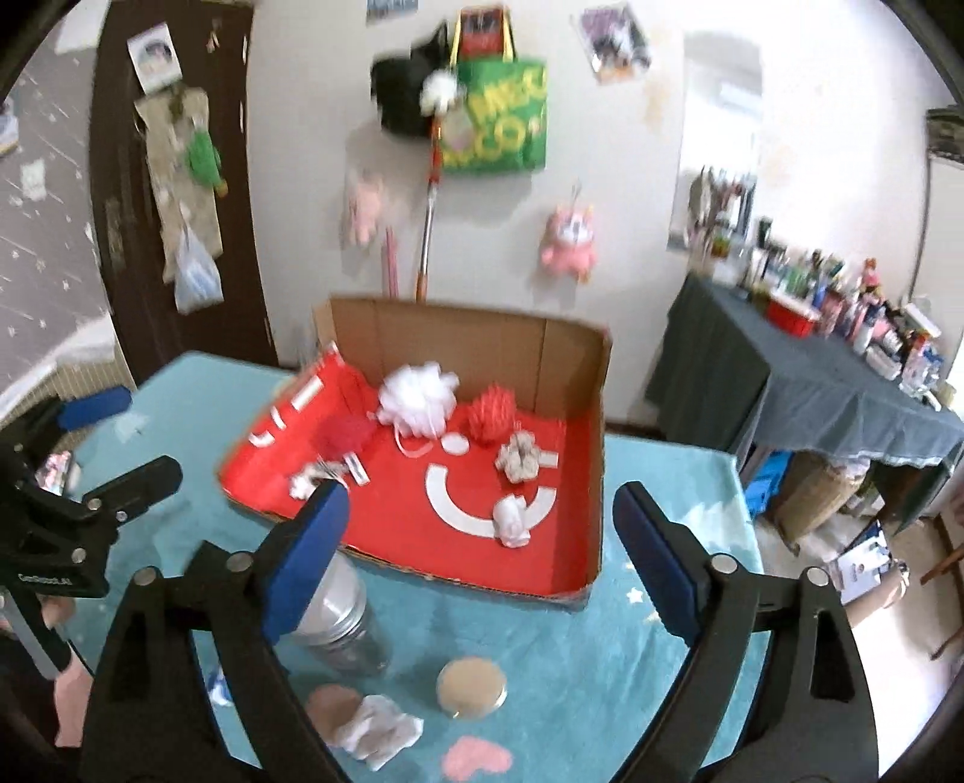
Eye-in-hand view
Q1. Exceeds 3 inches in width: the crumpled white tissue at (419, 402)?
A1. yep

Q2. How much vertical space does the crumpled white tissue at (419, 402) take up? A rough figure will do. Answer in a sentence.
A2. The crumpled white tissue at (419, 402) stands 3 inches high.

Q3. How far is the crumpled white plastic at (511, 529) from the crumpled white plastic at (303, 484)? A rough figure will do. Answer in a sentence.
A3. distance from the crumpled white plastic at (511, 529) to the crumpled white plastic at (303, 484) is roughly 8 inches

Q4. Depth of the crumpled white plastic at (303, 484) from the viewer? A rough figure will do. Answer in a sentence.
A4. The image puts the crumpled white plastic at (303, 484) at a depth of 13 inches.

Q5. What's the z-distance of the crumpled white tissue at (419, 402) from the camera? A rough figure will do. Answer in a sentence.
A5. Relative to the camera, the crumpled white tissue at (419, 402) sits at a depth of 16 inches.

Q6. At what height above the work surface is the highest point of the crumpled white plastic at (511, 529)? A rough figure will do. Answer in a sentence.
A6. Measured up from the work surface, the highest point of the crumpled white plastic at (511, 529) is at 1 inch.

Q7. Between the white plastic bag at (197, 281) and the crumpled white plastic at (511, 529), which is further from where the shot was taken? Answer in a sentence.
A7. Of the crumpled white plastic at (511, 529) and the white plastic bag at (197, 281), the one farther from the camera is the white plastic bag.

